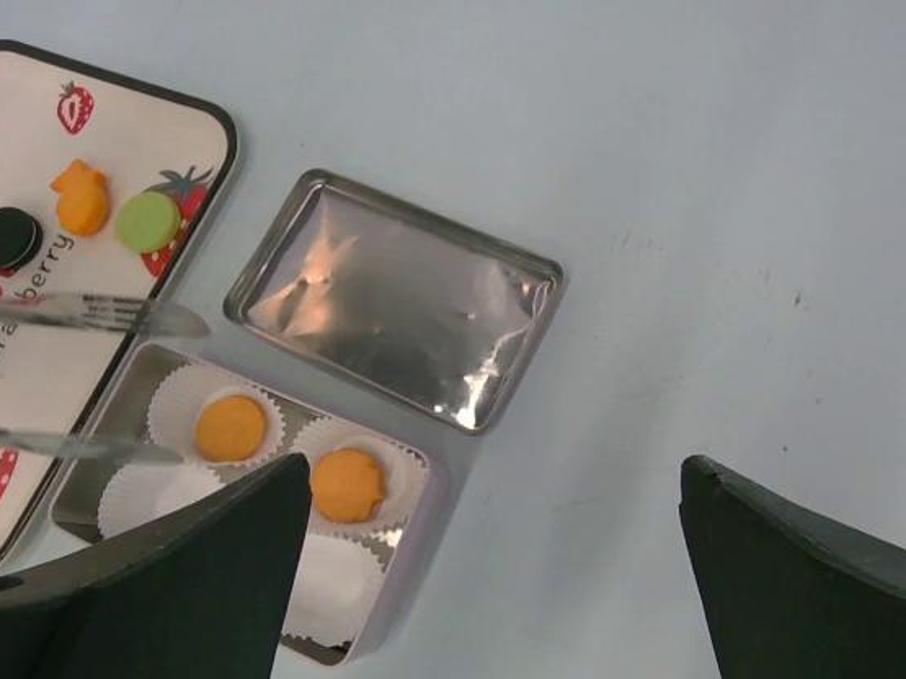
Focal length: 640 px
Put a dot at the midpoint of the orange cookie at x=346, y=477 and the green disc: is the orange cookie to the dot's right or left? right
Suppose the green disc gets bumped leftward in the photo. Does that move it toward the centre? no
